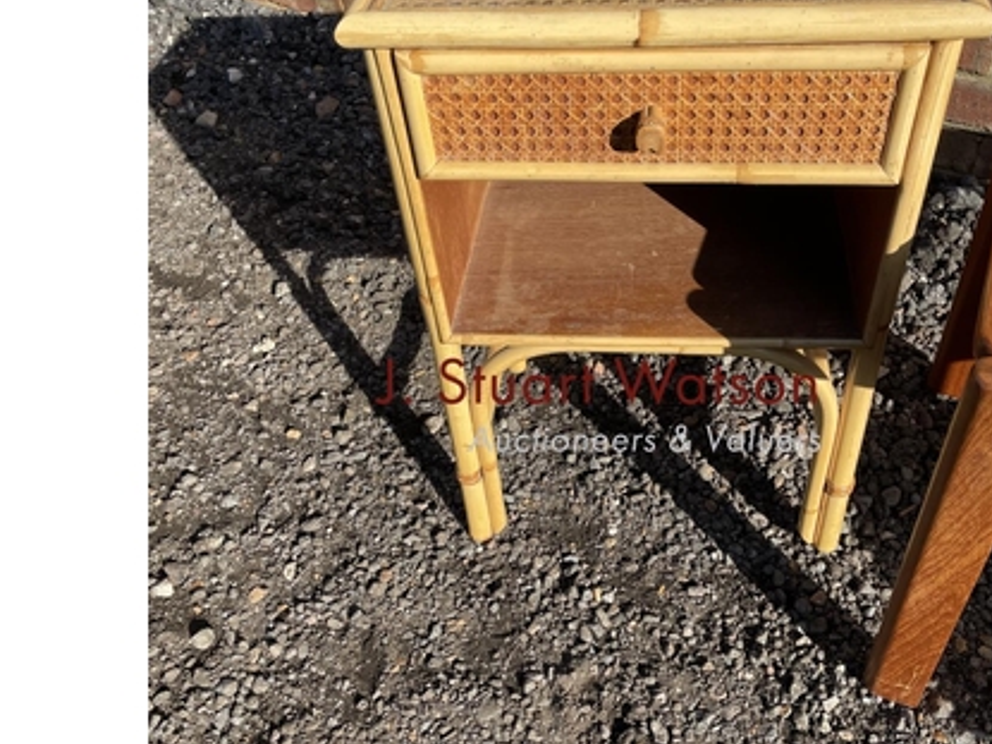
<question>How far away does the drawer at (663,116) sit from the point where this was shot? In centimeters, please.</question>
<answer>Somewhere near 109.8 centimeters.</answer>
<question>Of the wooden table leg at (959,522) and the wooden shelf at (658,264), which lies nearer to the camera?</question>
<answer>The wooden table leg is closest.</answer>
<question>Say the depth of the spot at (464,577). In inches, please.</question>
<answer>Roughly 58.4 inches.</answer>
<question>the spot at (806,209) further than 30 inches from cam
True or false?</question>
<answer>True</answer>
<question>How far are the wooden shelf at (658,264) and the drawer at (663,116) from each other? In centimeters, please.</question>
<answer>About 25.0 centimeters, straight-line.</answer>
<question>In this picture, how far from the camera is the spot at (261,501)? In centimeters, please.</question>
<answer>Close to 156.8 centimeters.</answer>
